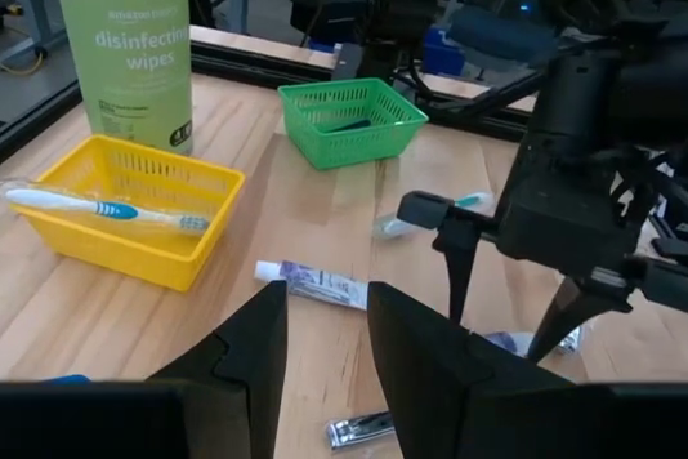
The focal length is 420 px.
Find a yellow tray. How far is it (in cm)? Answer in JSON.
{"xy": [115, 169], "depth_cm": 40.0}
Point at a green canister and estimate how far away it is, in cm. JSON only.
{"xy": [126, 27], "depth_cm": 34.4}
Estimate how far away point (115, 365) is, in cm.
28.8
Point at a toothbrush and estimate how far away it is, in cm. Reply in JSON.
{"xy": [28, 196], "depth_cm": 30.6}
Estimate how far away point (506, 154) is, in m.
0.573
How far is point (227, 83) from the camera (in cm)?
61.5
